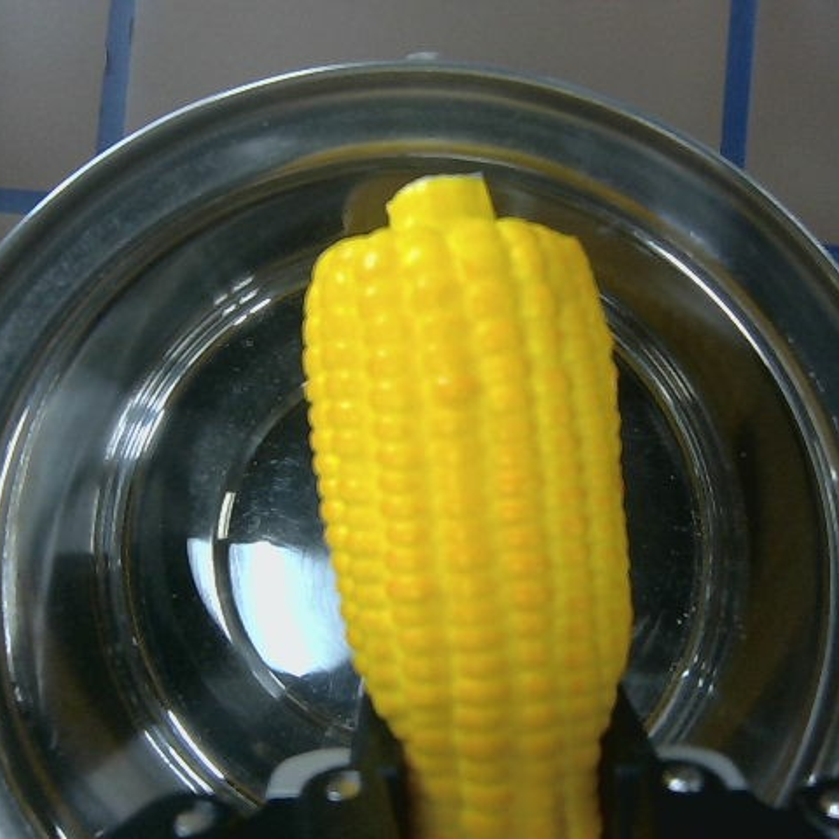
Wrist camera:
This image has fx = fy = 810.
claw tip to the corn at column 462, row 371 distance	73 mm
